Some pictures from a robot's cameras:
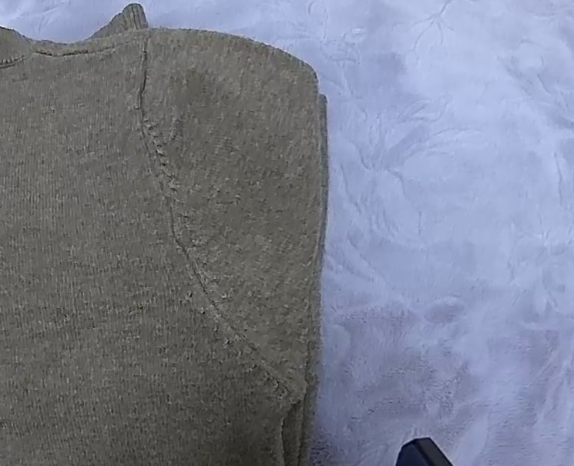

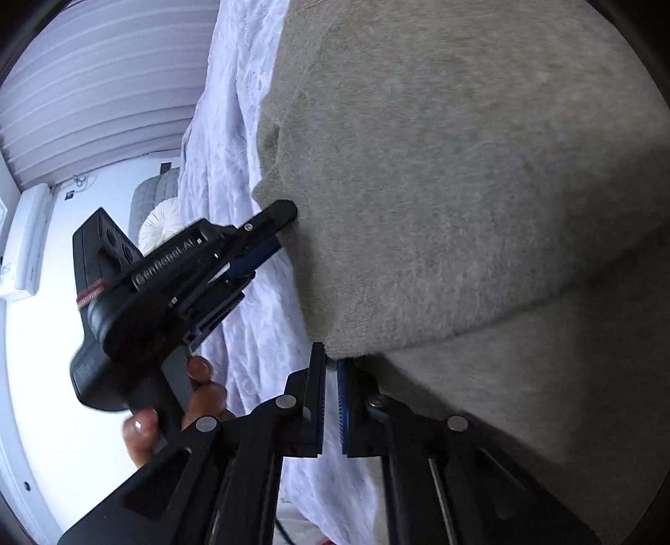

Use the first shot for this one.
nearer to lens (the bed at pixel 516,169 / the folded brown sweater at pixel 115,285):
The folded brown sweater.
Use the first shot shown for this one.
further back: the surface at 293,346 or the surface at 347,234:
The surface at 347,234.
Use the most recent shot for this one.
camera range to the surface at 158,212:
104.7cm.
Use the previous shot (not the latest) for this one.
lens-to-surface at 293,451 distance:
19.3cm.
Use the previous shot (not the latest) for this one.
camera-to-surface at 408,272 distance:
23.1cm.
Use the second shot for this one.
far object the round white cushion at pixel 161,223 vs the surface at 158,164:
The surface at 158,164.
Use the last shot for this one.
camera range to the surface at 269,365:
30.2cm.
